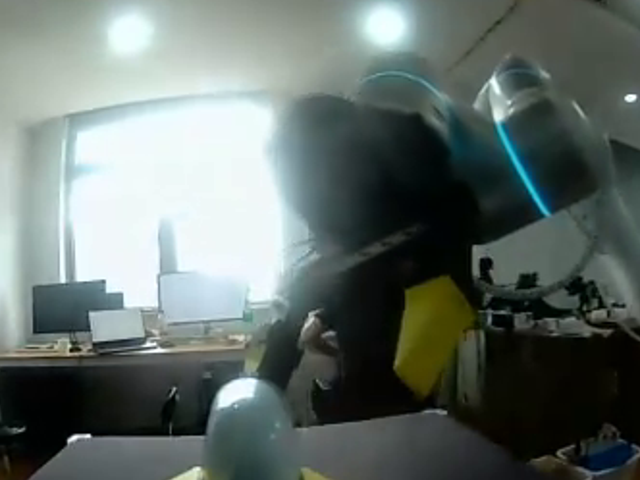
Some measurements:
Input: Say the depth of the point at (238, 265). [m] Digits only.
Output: 2.808
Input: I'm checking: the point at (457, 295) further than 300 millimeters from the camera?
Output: no
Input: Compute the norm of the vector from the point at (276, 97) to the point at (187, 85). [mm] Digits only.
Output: 691
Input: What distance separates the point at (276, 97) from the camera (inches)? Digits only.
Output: 119.9
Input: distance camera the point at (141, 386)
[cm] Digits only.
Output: 226.3
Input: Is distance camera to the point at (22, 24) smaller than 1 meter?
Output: no
